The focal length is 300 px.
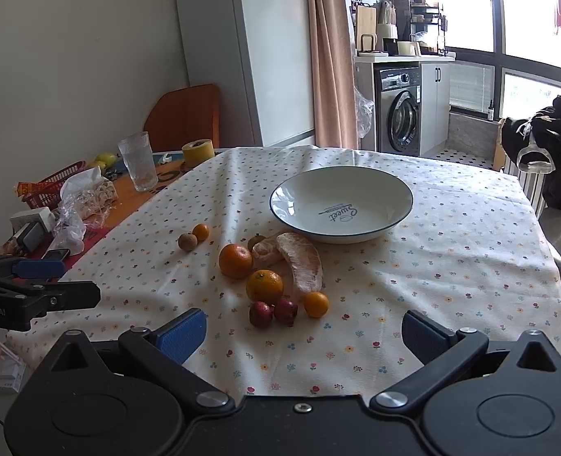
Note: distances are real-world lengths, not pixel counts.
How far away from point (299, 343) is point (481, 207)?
0.365m

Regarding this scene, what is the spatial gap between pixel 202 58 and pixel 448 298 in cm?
143.4

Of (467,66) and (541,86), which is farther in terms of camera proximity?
(467,66)

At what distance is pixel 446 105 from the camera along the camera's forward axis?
2324 mm

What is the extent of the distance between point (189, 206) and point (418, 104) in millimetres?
2040

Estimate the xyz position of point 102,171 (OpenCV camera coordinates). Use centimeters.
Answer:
(-56.3, -18.2, 83.7)

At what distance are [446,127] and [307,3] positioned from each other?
1.976 metres

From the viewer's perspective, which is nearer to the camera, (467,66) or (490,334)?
(490,334)

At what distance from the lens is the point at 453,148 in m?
2.540

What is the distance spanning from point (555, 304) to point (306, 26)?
1388 millimetres

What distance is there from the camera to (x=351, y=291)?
1.065 ft

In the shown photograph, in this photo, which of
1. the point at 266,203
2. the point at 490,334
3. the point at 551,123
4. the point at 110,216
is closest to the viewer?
the point at 490,334

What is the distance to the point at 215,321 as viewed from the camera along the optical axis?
31.1cm

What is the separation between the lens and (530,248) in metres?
0.320

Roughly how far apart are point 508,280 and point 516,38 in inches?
107.62

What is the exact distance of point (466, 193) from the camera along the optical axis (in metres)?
0.460

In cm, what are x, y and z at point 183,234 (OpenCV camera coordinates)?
(-14.1, 0.9, 43.0)

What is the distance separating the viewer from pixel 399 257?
1.171ft

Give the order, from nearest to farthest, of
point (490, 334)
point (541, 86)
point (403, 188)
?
point (490, 334), point (403, 188), point (541, 86)

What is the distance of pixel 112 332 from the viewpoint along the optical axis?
0.314 meters

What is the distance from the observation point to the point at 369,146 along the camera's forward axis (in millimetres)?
1744

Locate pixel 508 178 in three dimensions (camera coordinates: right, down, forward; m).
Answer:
(0.468, -0.107, 0.496)
